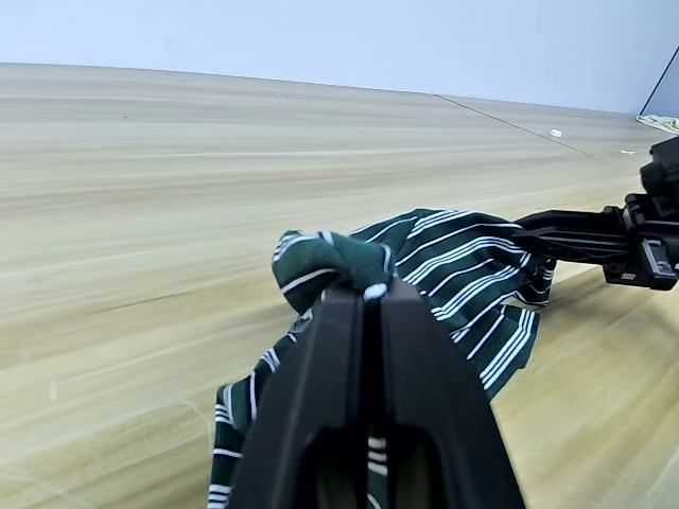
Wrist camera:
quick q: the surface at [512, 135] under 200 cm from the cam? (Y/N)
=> Y
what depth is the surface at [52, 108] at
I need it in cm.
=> ~39.8 cm
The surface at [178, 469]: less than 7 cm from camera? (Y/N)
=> N
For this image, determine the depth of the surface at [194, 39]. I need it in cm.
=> ~58.7 cm
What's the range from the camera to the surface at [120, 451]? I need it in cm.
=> ~14.9 cm
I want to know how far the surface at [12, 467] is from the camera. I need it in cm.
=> ~13.9 cm
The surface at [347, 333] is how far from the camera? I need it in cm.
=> ~7.1 cm
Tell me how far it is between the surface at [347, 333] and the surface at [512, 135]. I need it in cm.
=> ~83.2 cm
